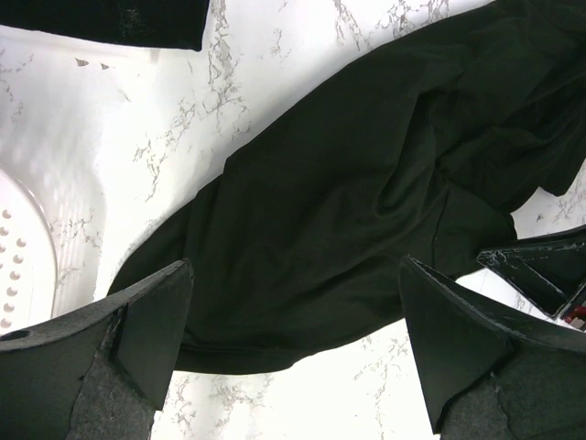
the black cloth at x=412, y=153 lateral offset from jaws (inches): 3.6 to the right
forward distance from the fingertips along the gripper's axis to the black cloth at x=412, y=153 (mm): 139
